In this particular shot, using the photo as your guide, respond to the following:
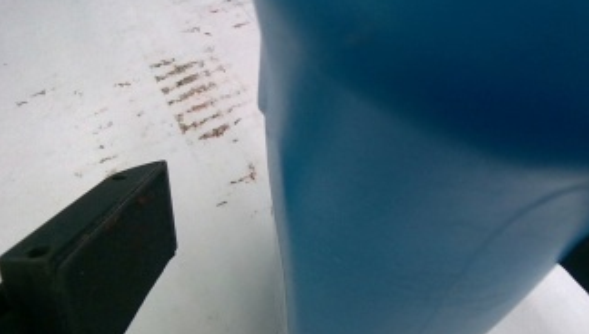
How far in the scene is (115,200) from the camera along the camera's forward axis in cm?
7.4

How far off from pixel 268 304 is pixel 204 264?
0.033 metres

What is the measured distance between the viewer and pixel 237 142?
0.216 meters

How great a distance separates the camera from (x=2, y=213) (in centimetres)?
18.9

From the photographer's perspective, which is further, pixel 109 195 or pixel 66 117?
pixel 66 117

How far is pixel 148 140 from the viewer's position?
215mm

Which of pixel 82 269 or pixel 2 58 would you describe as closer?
pixel 82 269

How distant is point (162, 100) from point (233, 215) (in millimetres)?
87

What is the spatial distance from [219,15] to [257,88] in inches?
3.08

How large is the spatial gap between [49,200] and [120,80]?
82mm

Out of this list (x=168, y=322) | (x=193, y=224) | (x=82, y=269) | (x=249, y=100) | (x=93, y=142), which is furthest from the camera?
(x=249, y=100)

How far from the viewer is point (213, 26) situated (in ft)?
0.898

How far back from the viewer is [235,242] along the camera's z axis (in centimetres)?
18.3

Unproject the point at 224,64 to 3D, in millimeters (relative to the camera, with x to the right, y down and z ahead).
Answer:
(-44, -65, 251)

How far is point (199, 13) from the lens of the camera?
0.281 meters

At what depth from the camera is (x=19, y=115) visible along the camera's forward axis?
22.2 cm

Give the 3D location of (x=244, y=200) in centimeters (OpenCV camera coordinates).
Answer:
(-2.4, 1.6, 19.5)

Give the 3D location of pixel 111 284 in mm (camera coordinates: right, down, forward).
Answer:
(-32, 20, 72)

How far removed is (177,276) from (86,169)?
0.249 feet

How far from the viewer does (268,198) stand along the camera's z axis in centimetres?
19.6

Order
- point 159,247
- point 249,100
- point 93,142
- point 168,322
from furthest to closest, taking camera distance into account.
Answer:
1. point 249,100
2. point 93,142
3. point 168,322
4. point 159,247
